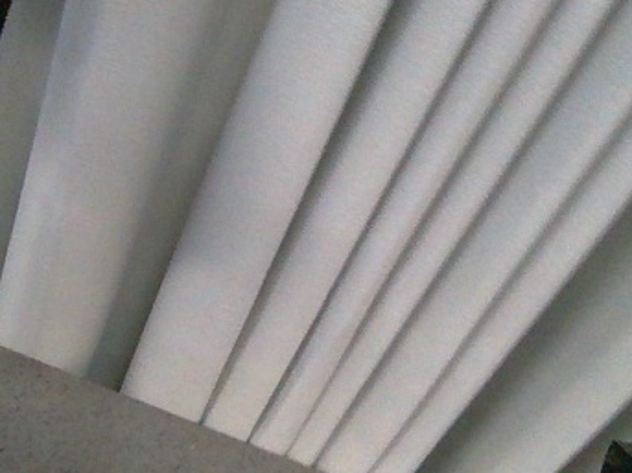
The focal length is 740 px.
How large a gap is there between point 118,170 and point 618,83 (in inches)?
10.18

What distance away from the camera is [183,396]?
1.609 feet

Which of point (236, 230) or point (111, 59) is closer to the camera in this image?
point (111, 59)

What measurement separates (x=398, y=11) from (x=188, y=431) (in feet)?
0.990

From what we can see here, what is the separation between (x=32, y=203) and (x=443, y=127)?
0.796 feet

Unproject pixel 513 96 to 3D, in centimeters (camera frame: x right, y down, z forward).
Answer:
(9.3, -6.6, 37.1)

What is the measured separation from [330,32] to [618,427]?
1.135 ft

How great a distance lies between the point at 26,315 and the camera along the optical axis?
470mm

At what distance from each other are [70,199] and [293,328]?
0.155 meters

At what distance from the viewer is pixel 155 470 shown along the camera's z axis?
1.487ft

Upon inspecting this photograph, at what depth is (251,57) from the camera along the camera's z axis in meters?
0.410

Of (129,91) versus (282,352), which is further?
(282,352)

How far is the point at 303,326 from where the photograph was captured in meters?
0.449

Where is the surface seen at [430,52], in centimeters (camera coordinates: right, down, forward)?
(5.2, -8.5, 35.8)

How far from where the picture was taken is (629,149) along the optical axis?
1.239 feet

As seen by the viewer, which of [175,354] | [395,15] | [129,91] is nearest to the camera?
[395,15]

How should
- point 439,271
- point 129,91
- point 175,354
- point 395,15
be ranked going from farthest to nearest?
point 175,354
point 439,271
point 129,91
point 395,15

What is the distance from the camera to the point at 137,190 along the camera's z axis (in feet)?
1.420

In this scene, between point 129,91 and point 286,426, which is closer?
point 129,91

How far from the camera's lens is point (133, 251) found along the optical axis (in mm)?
471

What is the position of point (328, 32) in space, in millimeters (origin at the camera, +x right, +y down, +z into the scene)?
(5, -96, 358)

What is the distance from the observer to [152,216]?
0.459 m

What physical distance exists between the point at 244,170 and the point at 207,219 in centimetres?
4.2
